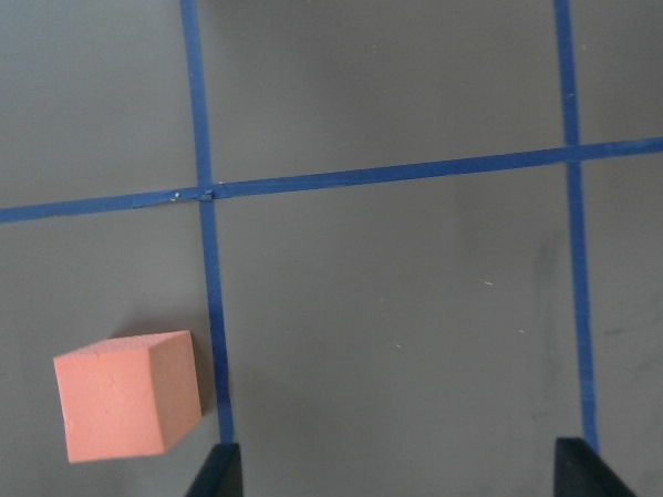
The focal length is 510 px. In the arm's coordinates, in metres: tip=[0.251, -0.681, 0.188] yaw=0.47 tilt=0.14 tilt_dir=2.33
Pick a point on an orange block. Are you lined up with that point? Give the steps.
Orange block: at (128, 393)
Where the gripper would land: (388, 361)
Error right in the picture ≈ -0.147 m
Error up in the picture ≈ -0.006 m
Picture right, in the arm's axes = (cos(yaw), sin(yaw)) = (cos(0.47), sin(0.47)) = (0.892, 0.453)
Picture up, in the arm's axes = (-sin(yaw), cos(yaw)) = (-0.453, 0.892)
Move = error right * picture right + error up * picture up = -0.147 * (0.892, 0.453) + (-0.006) * (-0.453, 0.892) = (-0.128, -0.072) m
Goal = tip + move = (0.251, -0.681) + (-0.128, -0.072) = (0.123, -0.753) m
Length of the move = sqrt((-0.128)^2 + (-0.072)^2) = 0.147 m
Lined up (within 0.02 m)? 0.147 >= 0.02, so no
